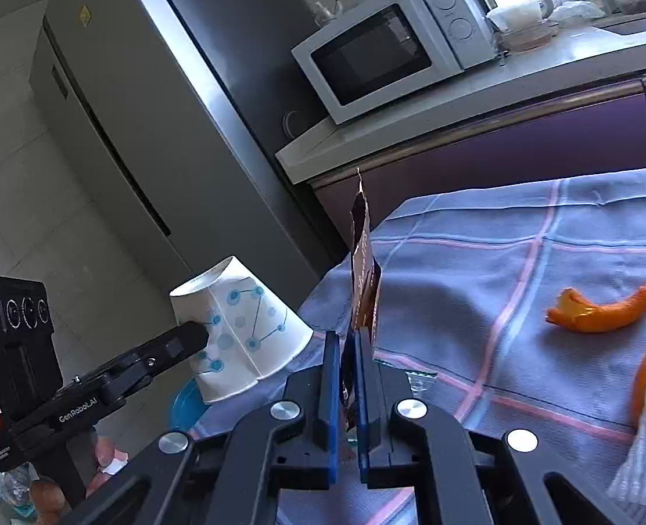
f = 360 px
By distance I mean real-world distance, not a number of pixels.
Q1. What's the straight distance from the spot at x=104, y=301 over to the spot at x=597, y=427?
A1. roughly 160.0 cm

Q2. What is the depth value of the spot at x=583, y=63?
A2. Somewhere near 37.4 cm.

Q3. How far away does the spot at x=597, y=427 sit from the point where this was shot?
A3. It's about 13.3 cm away.

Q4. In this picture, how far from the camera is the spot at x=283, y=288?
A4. Depth: 96.6 cm.

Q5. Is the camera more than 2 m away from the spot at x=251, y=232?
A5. No

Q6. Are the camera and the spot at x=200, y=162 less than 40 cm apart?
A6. No

